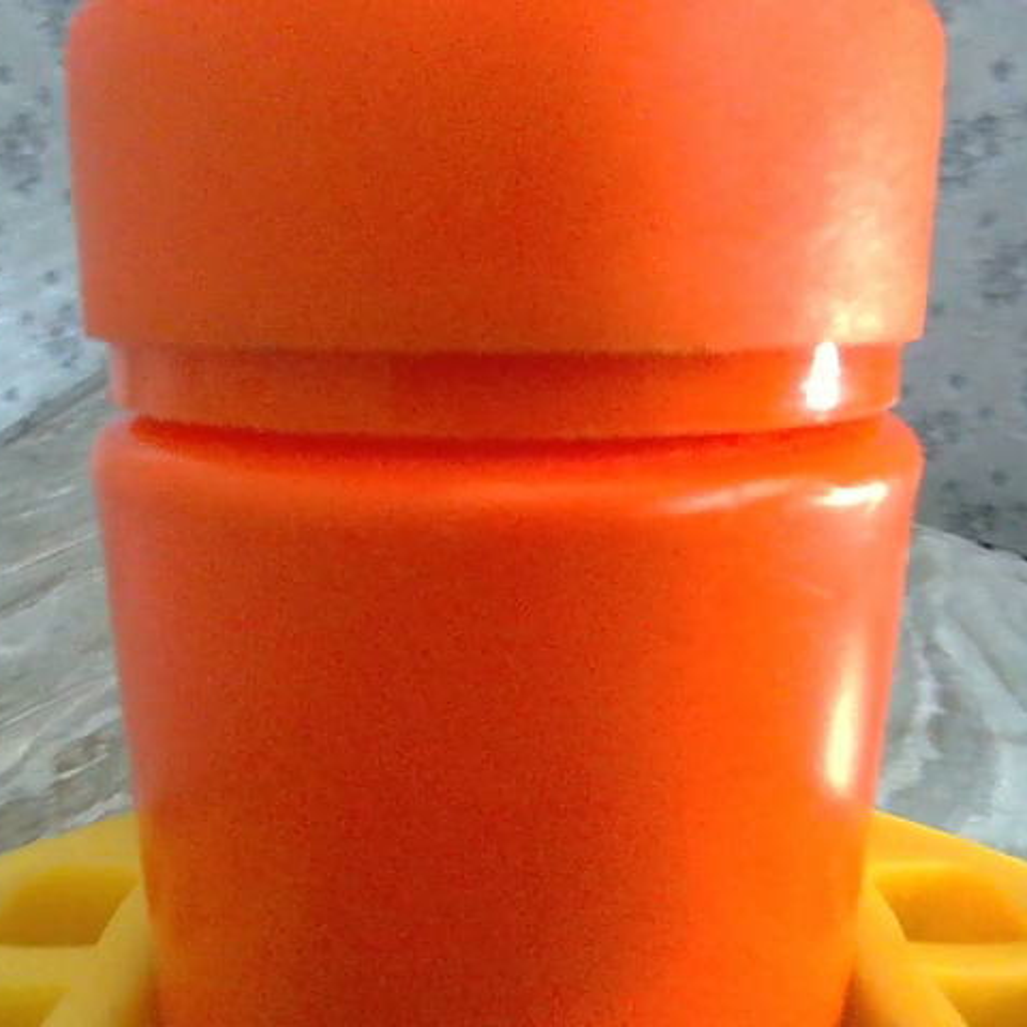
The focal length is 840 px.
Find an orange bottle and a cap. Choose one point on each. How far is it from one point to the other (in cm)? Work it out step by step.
Orange bottle: pixel (508, 311), depth ≈ 4.3 cm
Cap: pixel (364, 191), depth ≈ 4.2 cm
Offset in the image plane ≈ 0.9 cm
Depth offset = 4.3 - 4.2 = 0.1 cm
Total distance = √(offset in the image plane² + depth offset²) = √(0.9² + 0.1²) = 0.9 cm
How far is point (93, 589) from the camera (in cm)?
47.2
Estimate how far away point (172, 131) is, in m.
0.04
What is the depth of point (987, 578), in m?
0.56
